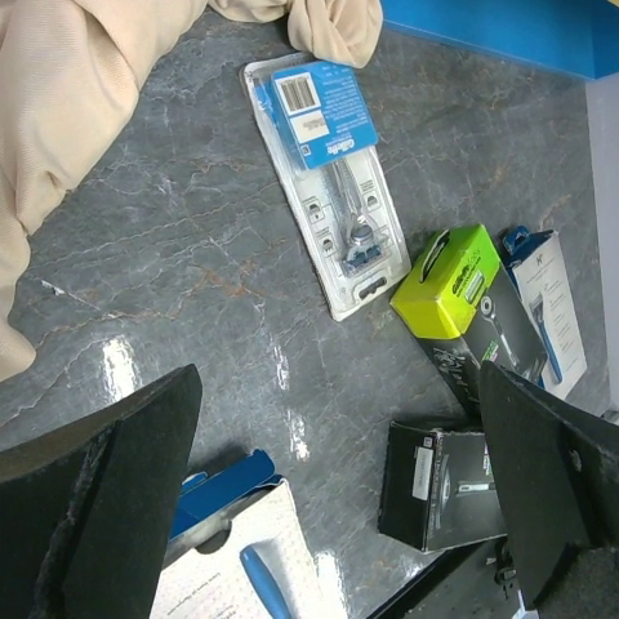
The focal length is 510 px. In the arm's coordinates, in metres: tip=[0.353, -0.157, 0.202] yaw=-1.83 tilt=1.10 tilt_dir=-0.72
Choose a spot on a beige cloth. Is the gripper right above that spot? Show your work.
Beige cloth: pixel (34, 83)
Going straight down, the gripper lands at: (124, 356)
Gap right in the picture ≈ -0.058 m
Gap up in the picture ≈ 0.127 m
Picture right, in the arm's axes = (cos(yaw), sin(yaw)) = (cos(-1.83), sin(-1.83)) = (-0.256, -0.967)
Picture up, in the arm's axes = (-sin(yaw), cos(yaw)) = (0.967, -0.256)
Move = gap right · picture right + gap up · picture up = -0.058 · (-0.256, -0.967) + 0.127 · (0.967, -0.256) = (0.138, 0.024) m
Target = tip + move = (0.353, -0.157) + (0.138, 0.024) = (0.491, -0.133) m
Length of the move = √(0.138² + 0.024²) = 0.140 m
Lined up (within 0.02 m)? 0.140 ≥ 0.02, so no
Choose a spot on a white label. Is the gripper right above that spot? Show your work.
White label: pixel (423, 463)
Going straight down, the gripper lands at: (124, 356)
Gap right in the picture ≈ 0.226 m
Gap up in the picture ≈ -0.092 m
Picture right, in the arm's axes = (cos(yaw), sin(yaw)) = (cos(-1.83), sin(-1.83)) = (-0.256, -0.967)
Picture up, in the arm's axes = (-sin(yaw), cos(yaw)) = (0.967, -0.256)
Move = gap right · picture right + gap up · picture up = 0.226 · (-0.256, -0.967) + (-0.092) · (0.967, -0.256) = (-0.147, -0.195) m
Target = tip + move = (0.353, -0.157) + (-0.147, -0.195) = (0.206, -0.352) m
Length of the move = √((-0.147)² + (-0.195)²) = 0.244 m
Lined up (within 0.02 m)? 0.244 ≥ 0.02, so no
